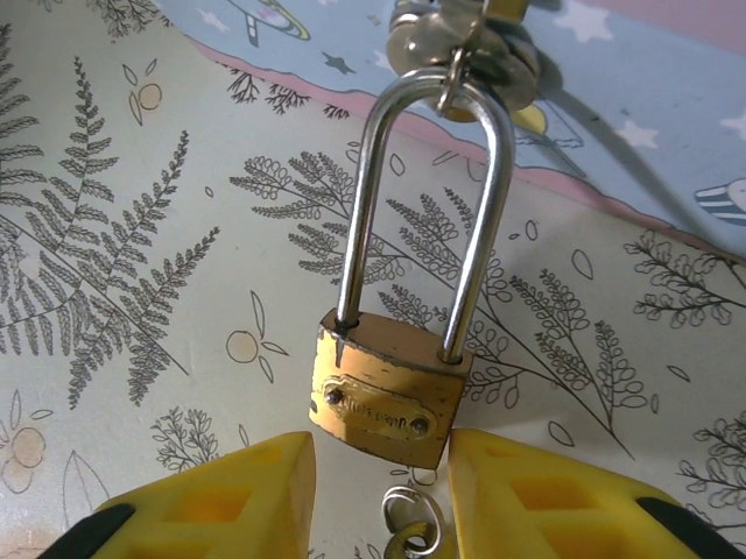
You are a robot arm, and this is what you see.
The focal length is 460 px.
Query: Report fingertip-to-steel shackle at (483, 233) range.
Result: 5.0 cm
